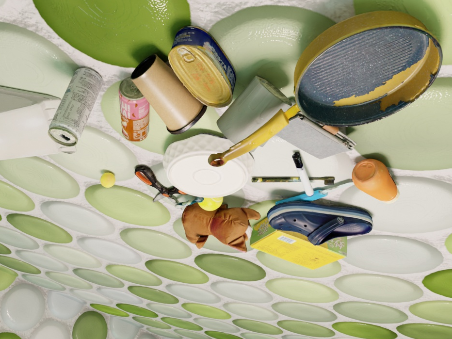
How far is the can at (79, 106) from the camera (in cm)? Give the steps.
Edges: (93, 69), (59, 143)
Actual size across the line of sight: about 15.1 cm
Size in the image = sqrt((93 - 59)^2 + (143 - 69)^2) = 81 px
Focal length: about 450 px
Depth = focal length * actual size / size in the image = 450 * 15.1 / 81 = 83.9 cm
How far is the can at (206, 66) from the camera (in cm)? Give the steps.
Edges: (177, 32), (230, 103)
Actual size across the line of sight: about 14.6 cm
Size in the image = sqrt((230 - 177)^2 + (103 - 32)^2) = 89 px
Depth = focal length * actual size / size in the image = 450 * 14.6 / 89 = 73.8 cm
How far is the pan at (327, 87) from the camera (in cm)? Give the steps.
Edges: (213, 165), (417, 19)
Actual size across the line of sight: about 37.3 cm
Size in the image = sqrt((417 - 213)^2 + (165 - 19)^2) = 251 px
Depth = focal length * actual size / size in the image = 450 * 37.3 / 251 = 66.9 cm
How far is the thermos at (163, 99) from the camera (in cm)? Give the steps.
Edges: (138, 64), (193, 125)
Actual size across the line of sight: about 14.5 cm
Size in the image = sqrt((193 - 138)^2 + (125 - 64)^2) = 82 px
Depth = focal length * actual size / size in the image = 450 * 14.5 / 82 = 79.6 cm
